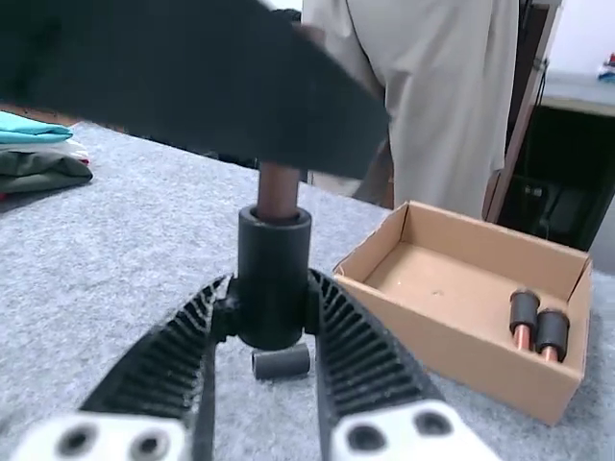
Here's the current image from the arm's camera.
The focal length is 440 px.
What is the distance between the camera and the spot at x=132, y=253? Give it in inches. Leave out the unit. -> 15.0
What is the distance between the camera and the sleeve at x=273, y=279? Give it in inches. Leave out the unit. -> 4.5
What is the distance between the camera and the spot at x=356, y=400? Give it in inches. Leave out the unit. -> 3.4
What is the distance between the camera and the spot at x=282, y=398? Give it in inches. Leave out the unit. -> 9.9
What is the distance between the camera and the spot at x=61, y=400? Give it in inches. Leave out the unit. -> 9.9
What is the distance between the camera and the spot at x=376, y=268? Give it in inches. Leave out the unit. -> 14.6
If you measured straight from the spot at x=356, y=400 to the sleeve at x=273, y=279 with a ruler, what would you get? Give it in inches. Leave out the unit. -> 1.5
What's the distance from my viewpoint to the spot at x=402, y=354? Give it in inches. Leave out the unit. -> 3.8
